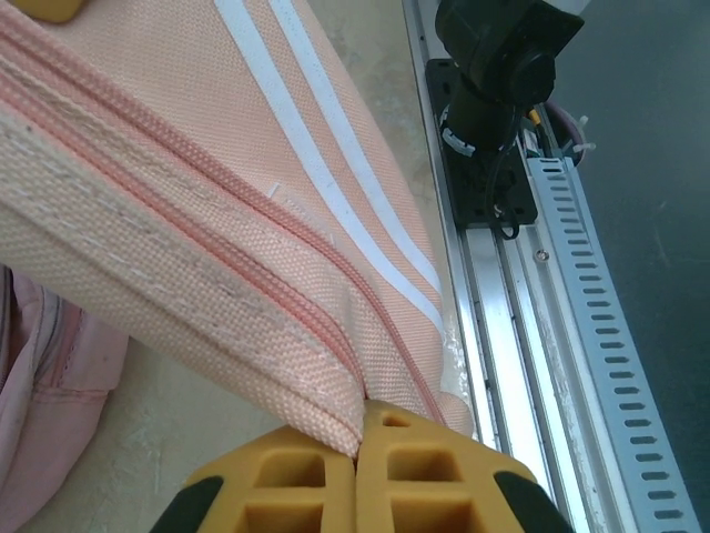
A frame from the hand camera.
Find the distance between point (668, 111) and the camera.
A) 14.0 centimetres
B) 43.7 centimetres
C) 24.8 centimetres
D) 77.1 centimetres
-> B) 43.7 centimetres
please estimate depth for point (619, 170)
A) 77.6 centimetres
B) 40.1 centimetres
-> B) 40.1 centimetres
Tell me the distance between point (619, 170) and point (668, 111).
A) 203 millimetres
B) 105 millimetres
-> B) 105 millimetres
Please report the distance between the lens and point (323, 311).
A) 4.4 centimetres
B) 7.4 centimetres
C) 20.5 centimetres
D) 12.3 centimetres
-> B) 7.4 centimetres
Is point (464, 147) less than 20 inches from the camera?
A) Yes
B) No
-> A) Yes
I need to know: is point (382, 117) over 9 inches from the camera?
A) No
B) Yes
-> B) Yes
